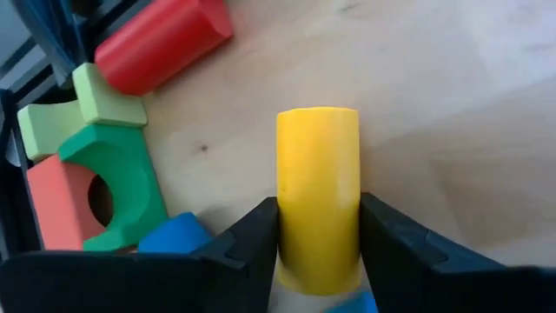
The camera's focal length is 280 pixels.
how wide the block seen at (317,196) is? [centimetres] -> 3 centimetres
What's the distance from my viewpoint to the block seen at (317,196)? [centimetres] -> 9 centimetres
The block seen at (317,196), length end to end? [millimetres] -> 62 millimetres
